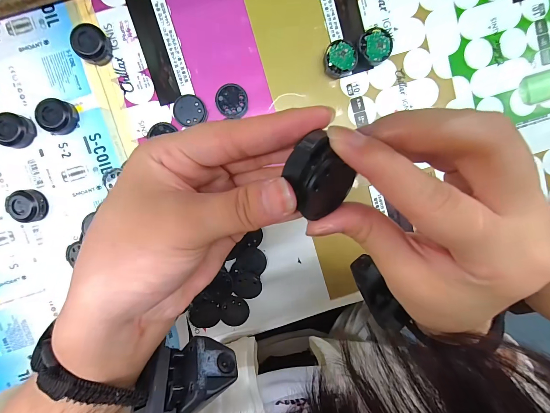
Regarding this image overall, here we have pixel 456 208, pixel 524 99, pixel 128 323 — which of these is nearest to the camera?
pixel 456 208

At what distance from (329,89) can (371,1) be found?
89 mm

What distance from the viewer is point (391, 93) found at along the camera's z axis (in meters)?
0.253

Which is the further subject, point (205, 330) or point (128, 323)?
point (205, 330)

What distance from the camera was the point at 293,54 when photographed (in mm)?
244

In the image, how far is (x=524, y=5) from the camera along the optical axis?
0.822ft

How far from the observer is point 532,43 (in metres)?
0.254

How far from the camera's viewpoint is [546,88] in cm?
26.0

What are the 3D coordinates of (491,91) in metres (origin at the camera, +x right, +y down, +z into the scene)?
(0.213, -0.113, 0.257)

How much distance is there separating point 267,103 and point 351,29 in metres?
0.105

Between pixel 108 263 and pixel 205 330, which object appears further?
pixel 205 330

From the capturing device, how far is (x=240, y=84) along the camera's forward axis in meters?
0.244

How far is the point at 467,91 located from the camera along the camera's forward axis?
256mm

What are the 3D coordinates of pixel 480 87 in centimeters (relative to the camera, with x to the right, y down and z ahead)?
(20.0, -11.6, 25.5)

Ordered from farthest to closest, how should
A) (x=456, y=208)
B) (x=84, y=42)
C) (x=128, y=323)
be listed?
(x=84, y=42) → (x=128, y=323) → (x=456, y=208)

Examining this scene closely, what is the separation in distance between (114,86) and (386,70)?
0.254m

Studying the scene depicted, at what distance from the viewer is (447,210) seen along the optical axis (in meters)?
0.081

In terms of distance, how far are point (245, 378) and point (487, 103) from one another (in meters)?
0.340

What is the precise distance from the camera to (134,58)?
9.37 inches

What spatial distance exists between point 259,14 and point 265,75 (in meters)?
0.053

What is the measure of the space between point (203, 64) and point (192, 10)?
4.8cm

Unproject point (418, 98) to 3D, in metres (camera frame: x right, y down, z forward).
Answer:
(0.139, -0.105, 0.253)

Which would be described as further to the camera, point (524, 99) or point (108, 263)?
point (524, 99)
